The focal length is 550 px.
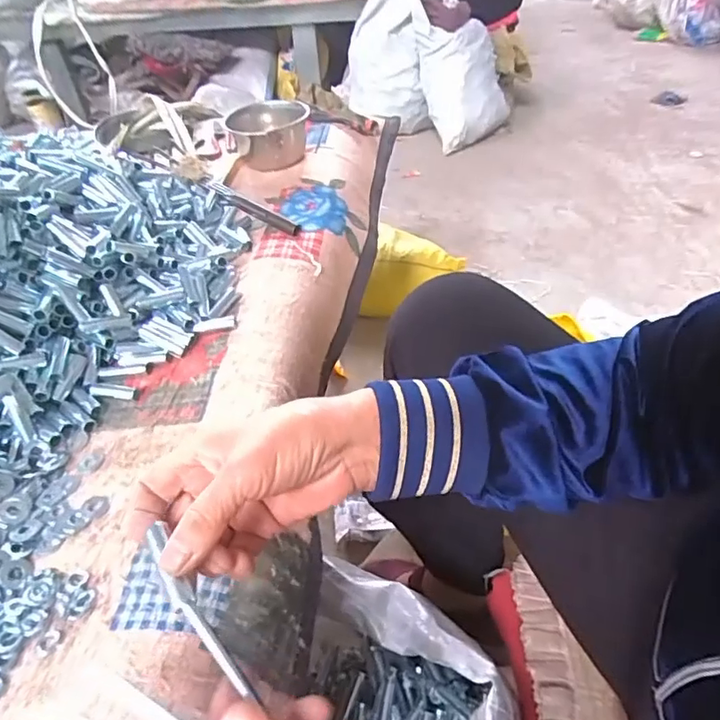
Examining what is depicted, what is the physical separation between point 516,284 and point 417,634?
47.28 inches

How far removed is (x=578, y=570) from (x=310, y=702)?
0.27 m

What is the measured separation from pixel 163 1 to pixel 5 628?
258.3cm

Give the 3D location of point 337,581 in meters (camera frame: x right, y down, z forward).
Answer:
(-0.020, 0.197, 0.486)

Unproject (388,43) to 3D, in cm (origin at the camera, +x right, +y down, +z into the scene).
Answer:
(10.7, -117.6, 203.3)

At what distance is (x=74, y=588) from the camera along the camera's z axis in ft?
1.10

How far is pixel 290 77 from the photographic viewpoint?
231.8 cm

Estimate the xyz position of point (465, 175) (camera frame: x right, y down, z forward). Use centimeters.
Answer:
(36.3, -63.6, 188.8)

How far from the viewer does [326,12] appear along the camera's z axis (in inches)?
86.53

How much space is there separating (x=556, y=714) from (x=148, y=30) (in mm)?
2732

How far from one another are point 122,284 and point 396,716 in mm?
478

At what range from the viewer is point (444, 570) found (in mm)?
642

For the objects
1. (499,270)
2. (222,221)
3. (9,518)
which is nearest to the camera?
(9,518)

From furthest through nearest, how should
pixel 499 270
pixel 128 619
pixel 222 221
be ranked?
pixel 499 270, pixel 222 221, pixel 128 619

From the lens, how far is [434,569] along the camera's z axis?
65.4cm

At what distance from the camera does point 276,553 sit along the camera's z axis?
0.37 meters

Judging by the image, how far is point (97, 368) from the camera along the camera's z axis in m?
0.48

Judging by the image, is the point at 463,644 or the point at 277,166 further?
the point at 277,166

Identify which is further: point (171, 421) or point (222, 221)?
point (222, 221)

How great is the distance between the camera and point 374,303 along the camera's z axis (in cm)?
134.2

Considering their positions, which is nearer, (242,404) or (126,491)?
(126,491)

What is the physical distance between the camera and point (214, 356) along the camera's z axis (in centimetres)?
48.5

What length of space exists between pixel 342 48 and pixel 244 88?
50.6 centimetres
